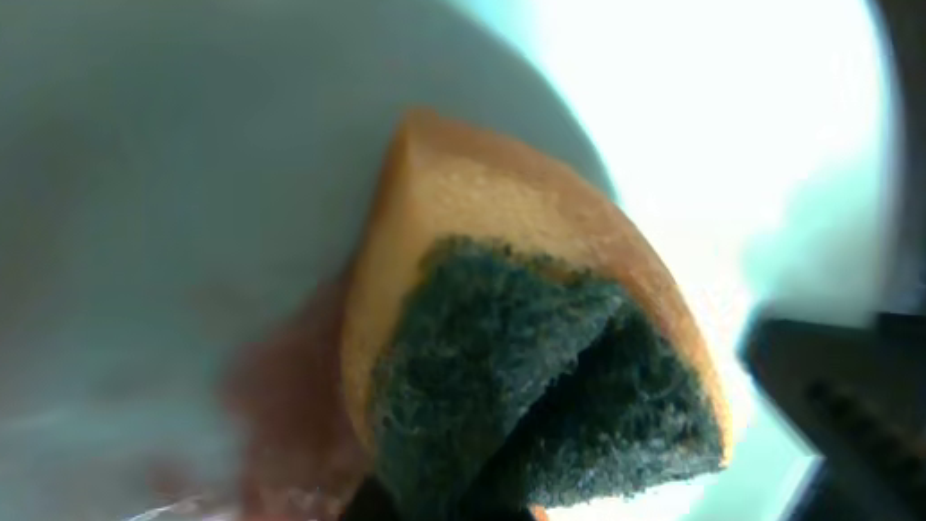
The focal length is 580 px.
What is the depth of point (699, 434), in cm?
8.4
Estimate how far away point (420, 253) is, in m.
0.071
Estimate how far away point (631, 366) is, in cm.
7.8
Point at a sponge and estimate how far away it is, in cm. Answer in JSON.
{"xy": [536, 398], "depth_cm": 7.5}
